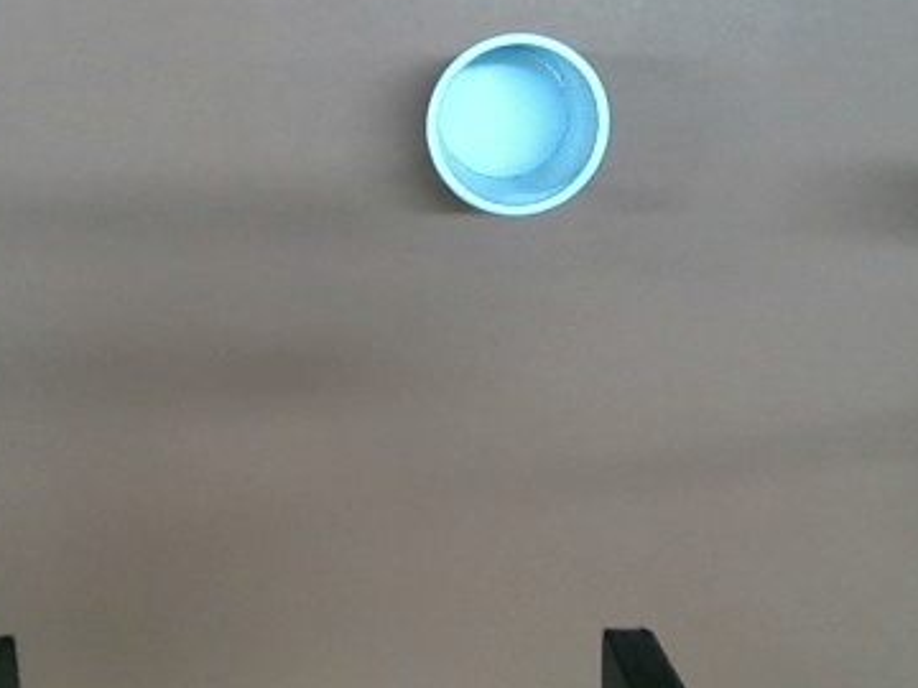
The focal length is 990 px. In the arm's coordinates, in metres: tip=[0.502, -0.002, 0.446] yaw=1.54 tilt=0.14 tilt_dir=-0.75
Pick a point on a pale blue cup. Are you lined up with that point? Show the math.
Pale blue cup: at (518, 128)
Where the gripper would land: (423, 222)
Gap right in the image ≈ 0.056 m
Gap up in the image ≈ 0.058 m
Image right, in the arm's axes = (cos(yaw), sin(yaw)) = (cos(1.54), sin(1.54)) = (0.031, 1.000)
Image up, in the arm's axes = (-sin(yaw), cos(yaw)) = (-1.000, 0.031)
Move = gap right × image right + gap up × image up = 0.056 × (0.031, 1.000) + 0.058 × (-1.000, 0.031) = (-0.056, 0.058) m
Goal = tip + move = (0.502, -0.002) + (-0.056, 0.058) = (0.446, 0.056) m
Length of the move = √((-0.056)² + 0.058²) = 0.081 m
Lined up (within 0.02 m)? 0.081 ≥ 0.02, so no
